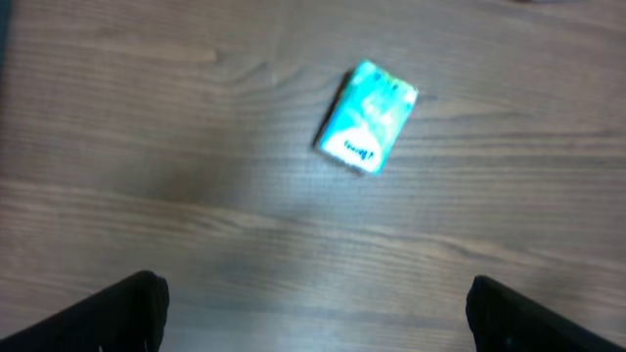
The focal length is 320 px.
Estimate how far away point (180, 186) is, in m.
0.246
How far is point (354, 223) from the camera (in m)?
0.265
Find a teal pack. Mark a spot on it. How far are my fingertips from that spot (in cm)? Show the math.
Where the fingertips would meet: pixel (310, 289), depth ≈ 9.5 cm
Teal pack: pixel (377, 99), depth ≈ 23.6 cm
Forward = object depth − fingertip depth = 23.6 − 9.5 = 14.1 cm
Right of the fingertips ≈ 4.8 cm
Down from the fingertips ≈ -9.1 cm
Total distance = √(forward² + right² + down²) = √(14.1² + 4.8² + (-9.1)²) = 17.5 cm
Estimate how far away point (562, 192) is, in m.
0.292
